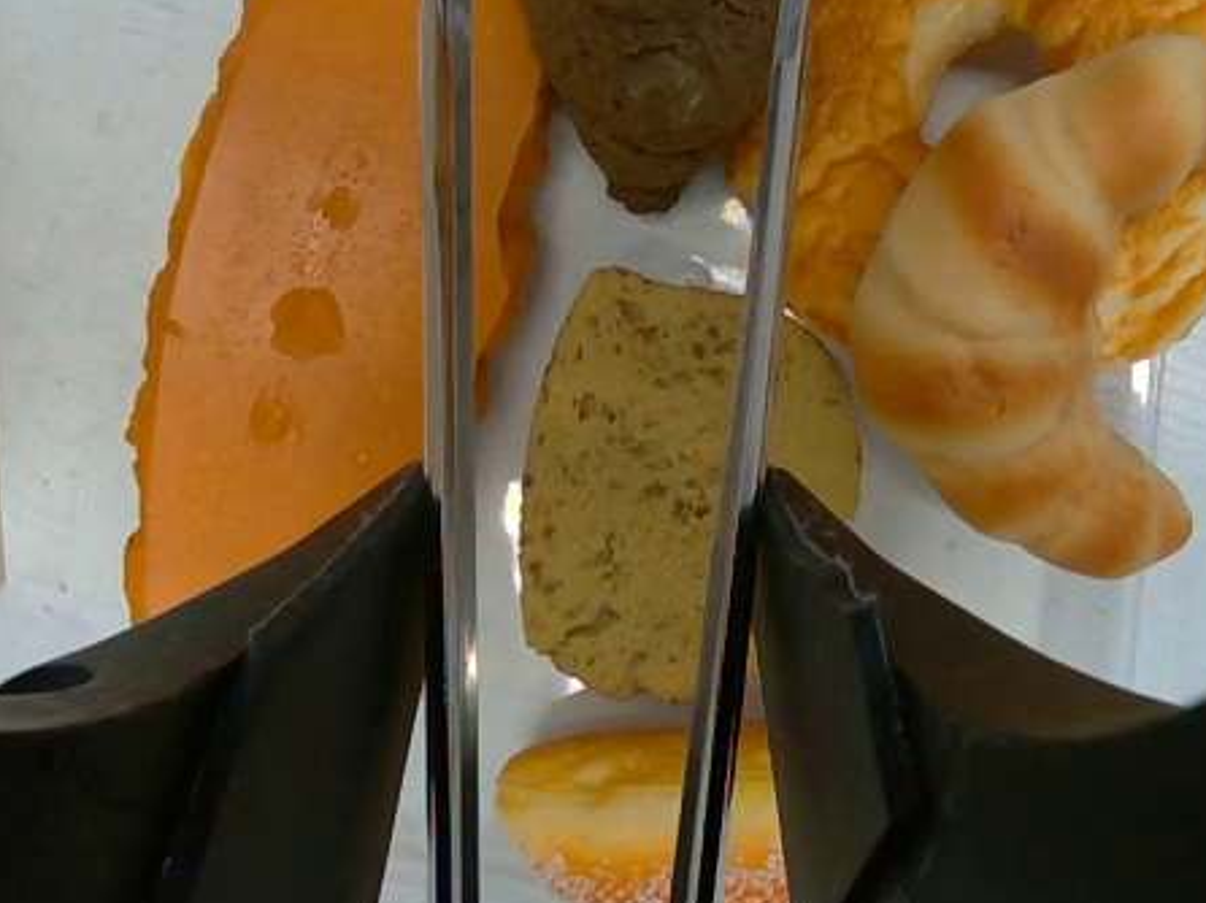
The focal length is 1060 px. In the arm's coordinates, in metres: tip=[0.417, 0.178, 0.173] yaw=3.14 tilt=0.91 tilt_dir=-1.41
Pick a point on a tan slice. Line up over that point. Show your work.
Tan slice: pixel (639, 482)
Spot straight below the gripper: (717, 443)
Error right in the picture ≈ -0.020 m
Error up in the picture ≈ -0.010 m
Picture right, in the arm's axes = (cos(yaw), sin(yaw)) = (cos(3.14), sin(3.14)) = (-1.000, 0.002)
Picture up, in the arm's axes = (-sin(yaw), cos(yaw)) = (-0.002, -1.000)
Move = error right × picture right + error up × picture up = -0.020 × (-1.000, 0.002) + (-0.010) × (-0.002, -1.000) = (0.020, 0.010) m
New position = tip + move = (0.417, 0.178) + (0.020, 0.010) = (0.437, 0.188) m
Length of the move = √(0.020² + 0.010²) = 0.022 m
Lined up before the move (within 0.02 m)? 0.022 ≥ 0.02, so no
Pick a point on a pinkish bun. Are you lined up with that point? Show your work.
Pinkish bun: pixel (612, 807)
Spot straight below the gripper: (717, 443)
Error right in the picture ≈ -0.022 m
Error up in the picture ≈ -0.087 m
Picture right, in the arm's axes = (cos(yaw), sin(yaw)) = (cos(3.14), sin(3.14)) = (-1.000, 0.002)
Picture up, in the arm's axes = (-sin(yaw), cos(yaw)) = (-0.002, -1.000)
Move = error right × picture right + error up × picture up = -0.022 × (-1.000, 0.002) + (-0.087) × (-0.002, -1.000) = (0.022, 0.087) m
New position = tip + move = (0.417, 0.178) + (0.022, 0.087) = (0.439, 0.265) m
Length of the move = √(0.022² + 0.087²) = 0.090 m
Lined up (within 0.02 m)? 0.090 ≥ 0.02, so no
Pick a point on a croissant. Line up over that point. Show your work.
Croissant: pixel (1045, 320)
Spot straight below the gripper: (717, 443)
Error right in the picture ≈ 0.072 m
Error up in the picture ≈ 0.028 m
Picture right, in the arm's axes = (cos(yaw), sin(yaw)) = (cos(3.14), sin(3.14)) = (-1.000, 0.002)
Picture up, in the arm's axes = (-sin(yaw), cos(yaw)) = (-0.002, -1.000)
Move = error right × picture right + error up × picture up = 0.072 × (-1.000, 0.002) + 0.028 × (-0.002, -1.000) = (-0.072, -0.028) m
New position = tip + move = (0.417, 0.178) + (-0.072, -0.028) = (0.345, 0.150) m
Length of the move = √((-0.072)² + (-0.028)²) = 0.077 m
Lined up before the move (within 0.02 m)? 0.077 ≥ 0.02, so no
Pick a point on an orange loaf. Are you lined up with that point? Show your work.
Orange loaf: pixel (301, 333)
Spot straight below the gripper: (717, 443)
Error right in the picture ≈ -0.101 m
Error up in the picture ≈ 0.028 m
Picture right, in the arm's axes = (cos(yaw), sin(yaw)) = (cos(3.14), sin(3.14)) = (-1.000, 0.002)
Picture up, in the arm's axes = (-sin(yaw), cos(yaw)) = (-0.002, -1.000)
Move = error right × picture right + error up × picture up = -0.101 × (-1.000, 0.002) + 0.028 × (-0.002, -1.000) = (0.101, -0.028) m
New position = tip + move = (0.417, 0.178) + (0.101, -0.028) = (0.518, 0.150) m
Length of the move = √(0.101² + (-0.028)²) = 0.105 m
Lined up (within 0.02 m)? 0.105 ≥ 0.02, so no
